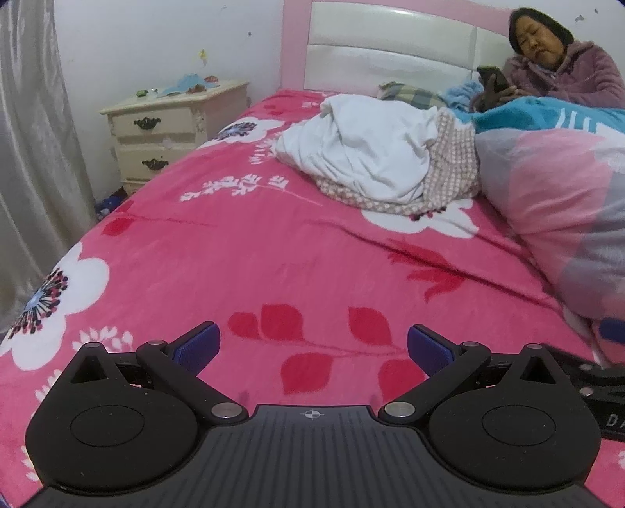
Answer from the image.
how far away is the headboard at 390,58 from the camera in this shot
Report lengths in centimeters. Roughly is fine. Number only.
85
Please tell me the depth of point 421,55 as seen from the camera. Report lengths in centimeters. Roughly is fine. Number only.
81
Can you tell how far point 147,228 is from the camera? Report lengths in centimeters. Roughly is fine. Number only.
37
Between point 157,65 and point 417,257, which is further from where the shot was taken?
point 157,65
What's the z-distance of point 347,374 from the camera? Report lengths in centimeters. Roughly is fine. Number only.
24
